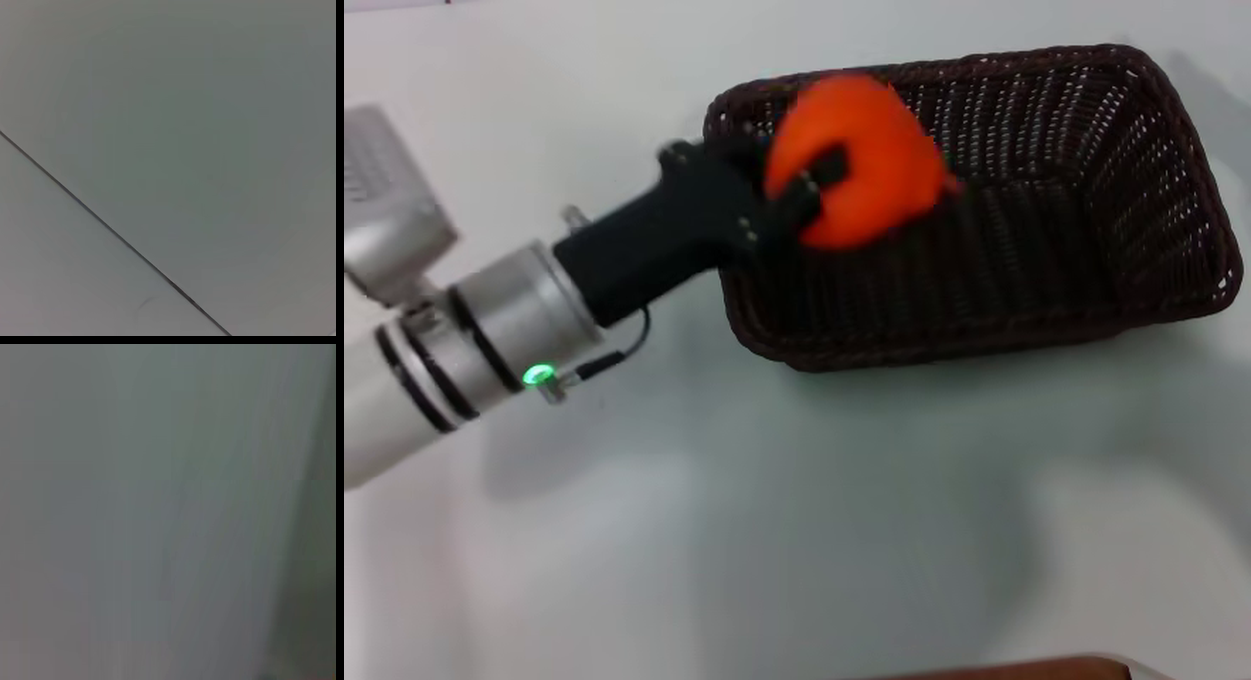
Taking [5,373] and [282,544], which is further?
[282,544]

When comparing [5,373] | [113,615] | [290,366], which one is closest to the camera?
[5,373]

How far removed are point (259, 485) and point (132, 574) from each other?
11.90 inches

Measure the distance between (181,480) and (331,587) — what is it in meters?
0.453

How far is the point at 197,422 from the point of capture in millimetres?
786

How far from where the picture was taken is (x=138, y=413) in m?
0.683

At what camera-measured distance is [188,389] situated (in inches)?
29.73

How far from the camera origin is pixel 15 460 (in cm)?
55.1

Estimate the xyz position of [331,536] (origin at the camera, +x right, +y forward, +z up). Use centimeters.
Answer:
(24.5, 115.6, -3.5)

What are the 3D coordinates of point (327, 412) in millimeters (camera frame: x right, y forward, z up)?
(245, 1172, 153)

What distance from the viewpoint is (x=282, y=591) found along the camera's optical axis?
117.5cm

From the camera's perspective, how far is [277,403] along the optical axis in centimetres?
97.6

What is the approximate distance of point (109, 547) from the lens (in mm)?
687

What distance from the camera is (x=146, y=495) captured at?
72.6 cm

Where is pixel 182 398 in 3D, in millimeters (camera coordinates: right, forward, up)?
(15, 751, 112)

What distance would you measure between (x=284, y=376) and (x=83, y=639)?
0.470m

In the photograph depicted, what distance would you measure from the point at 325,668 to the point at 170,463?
526mm

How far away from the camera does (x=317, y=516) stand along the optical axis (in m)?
1.166

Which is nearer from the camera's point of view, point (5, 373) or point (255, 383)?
point (5, 373)

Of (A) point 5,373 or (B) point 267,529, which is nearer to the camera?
(A) point 5,373

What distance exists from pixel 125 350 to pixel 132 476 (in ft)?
0.389

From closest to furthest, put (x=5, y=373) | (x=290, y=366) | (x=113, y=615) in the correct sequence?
1. (x=5, y=373)
2. (x=113, y=615)
3. (x=290, y=366)

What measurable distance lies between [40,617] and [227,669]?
445mm
